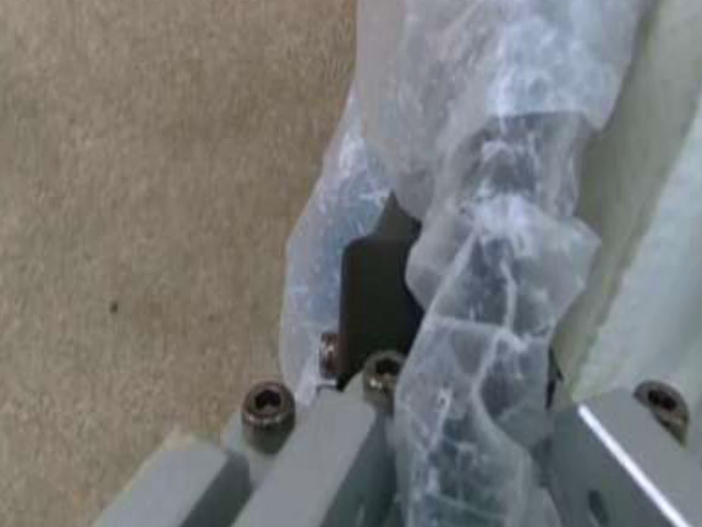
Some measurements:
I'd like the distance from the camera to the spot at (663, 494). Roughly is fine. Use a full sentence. The spot at (663, 494) lies at roughly 8 cm from the camera.
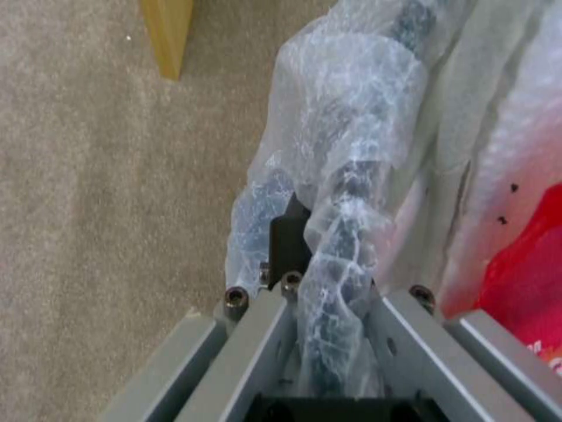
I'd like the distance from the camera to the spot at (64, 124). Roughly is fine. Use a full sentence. The spot at (64, 124) lies at roughly 37 cm from the camera.
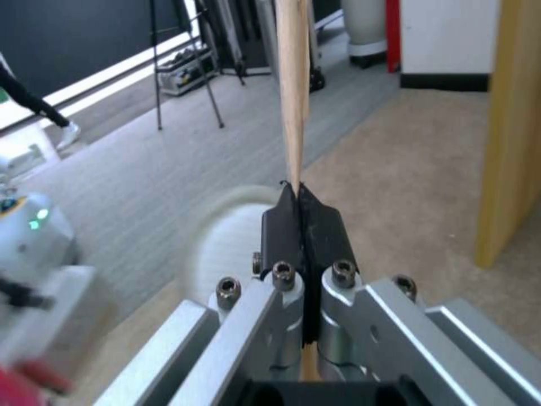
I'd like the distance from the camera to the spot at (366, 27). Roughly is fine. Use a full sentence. The spot at (366, 27) lies at roughly 141 cm from the camera.
